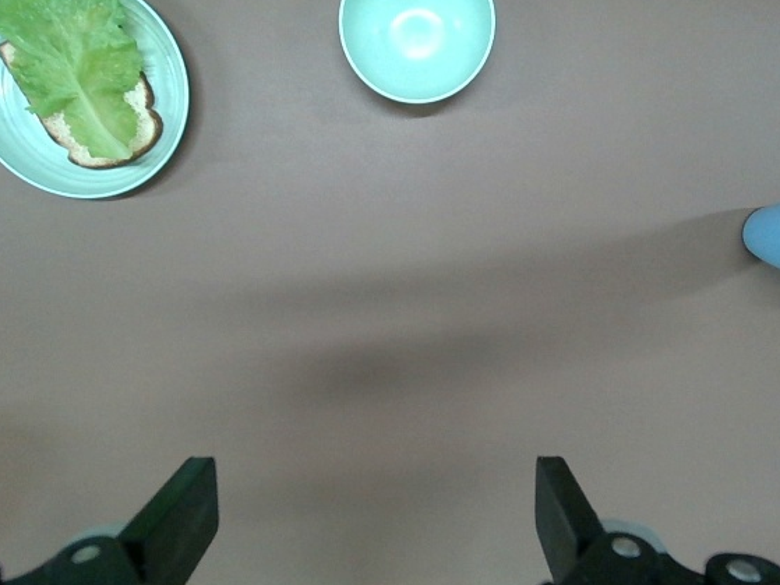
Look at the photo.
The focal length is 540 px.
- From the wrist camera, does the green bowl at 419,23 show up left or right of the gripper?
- Easy: right.
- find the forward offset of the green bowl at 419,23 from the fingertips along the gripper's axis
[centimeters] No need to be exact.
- About 36 cm along the axis.
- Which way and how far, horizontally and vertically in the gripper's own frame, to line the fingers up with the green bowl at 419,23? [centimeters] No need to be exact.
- Move 2 cm to the right and 26 cm up.
